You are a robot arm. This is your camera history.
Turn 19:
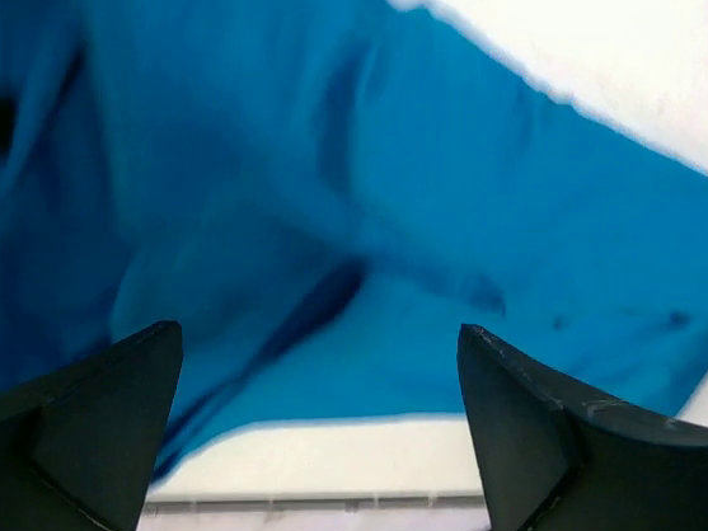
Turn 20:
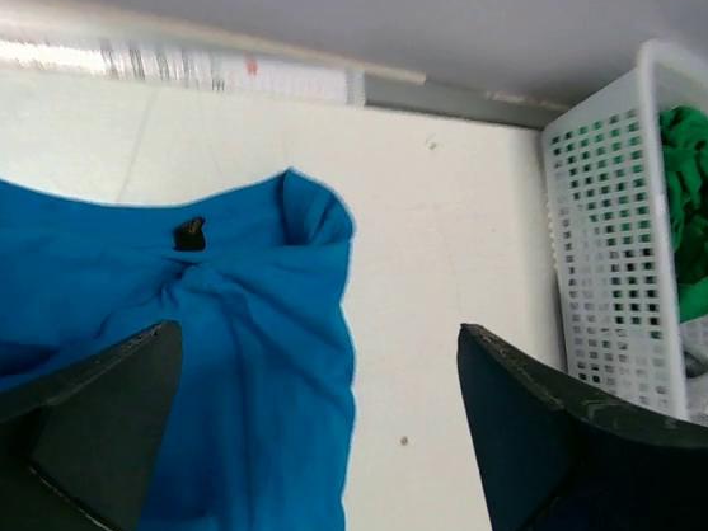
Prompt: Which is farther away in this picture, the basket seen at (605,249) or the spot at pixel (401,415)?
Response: the basket seen at (605,249)

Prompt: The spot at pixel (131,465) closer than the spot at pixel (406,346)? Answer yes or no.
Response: yes

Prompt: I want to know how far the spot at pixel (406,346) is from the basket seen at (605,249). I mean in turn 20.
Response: 194 mm

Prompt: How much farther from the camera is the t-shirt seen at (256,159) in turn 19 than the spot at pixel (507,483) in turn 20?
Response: 68 mm

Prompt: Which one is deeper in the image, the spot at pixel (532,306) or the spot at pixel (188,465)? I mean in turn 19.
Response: the spot at pixel (532,306)

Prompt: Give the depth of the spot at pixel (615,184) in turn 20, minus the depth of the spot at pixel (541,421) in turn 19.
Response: 305 mm

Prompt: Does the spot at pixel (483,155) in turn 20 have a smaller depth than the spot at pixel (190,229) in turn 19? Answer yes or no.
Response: no

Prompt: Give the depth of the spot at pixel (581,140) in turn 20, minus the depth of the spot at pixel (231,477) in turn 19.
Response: 140 mm

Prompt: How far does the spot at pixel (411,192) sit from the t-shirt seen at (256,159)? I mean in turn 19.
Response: 69 mm

